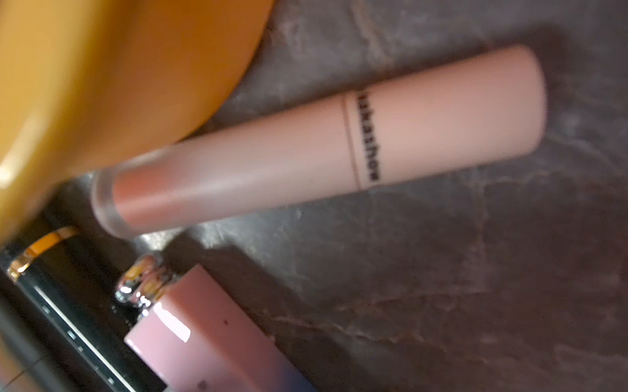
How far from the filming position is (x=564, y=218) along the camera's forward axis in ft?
0.267

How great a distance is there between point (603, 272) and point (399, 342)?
46mm

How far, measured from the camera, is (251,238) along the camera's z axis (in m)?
0.090

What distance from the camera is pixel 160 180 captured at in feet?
0.247

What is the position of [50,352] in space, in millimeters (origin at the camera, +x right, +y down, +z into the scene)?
(-91, 50, 101)

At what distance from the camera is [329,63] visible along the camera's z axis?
8.1 cm

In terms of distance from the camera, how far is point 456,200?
0.083 m

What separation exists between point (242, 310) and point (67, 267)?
4.8cm

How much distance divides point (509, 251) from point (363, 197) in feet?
0.115

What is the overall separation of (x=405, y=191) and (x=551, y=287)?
0.128ft

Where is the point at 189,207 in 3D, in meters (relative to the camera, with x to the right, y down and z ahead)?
(-0.029, 0.002, 0.075)

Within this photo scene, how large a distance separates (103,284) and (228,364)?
41 millimetres

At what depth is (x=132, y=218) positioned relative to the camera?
7.8 cm

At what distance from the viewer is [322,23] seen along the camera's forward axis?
80mm

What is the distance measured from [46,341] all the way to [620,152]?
16.7cm

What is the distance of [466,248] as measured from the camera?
3.34 inches

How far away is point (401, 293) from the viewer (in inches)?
3.48

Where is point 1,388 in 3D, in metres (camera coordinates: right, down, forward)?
(-0.094, 0.054, 0.086)
